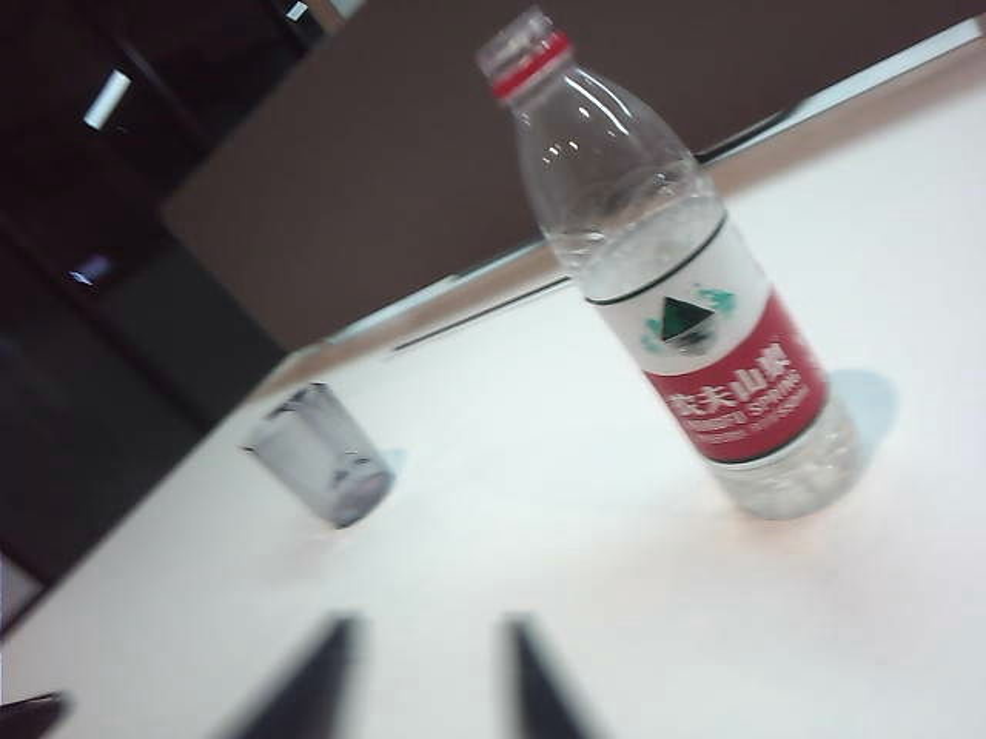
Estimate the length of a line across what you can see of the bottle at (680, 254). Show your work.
True size ≈ 5.8 cm
Edge pixels: (600, 312), (730, 219)
Size in pixels = √((730 − 600)² + (312 − 219)²) = 160 px
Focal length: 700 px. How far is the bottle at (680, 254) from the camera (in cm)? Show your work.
Distance = focal length × true size ÷ size in pixels = 700 × 5.8 ÷ 160 = 25.4 cm
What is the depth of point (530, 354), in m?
0.64
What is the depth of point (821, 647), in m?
0.25
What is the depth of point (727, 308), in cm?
26.1
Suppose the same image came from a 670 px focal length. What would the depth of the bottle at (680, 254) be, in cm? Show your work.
Distance = focal length × true size ÷ size in pixels = 670 × 5.8 ÷ 160 = 24.3 cm
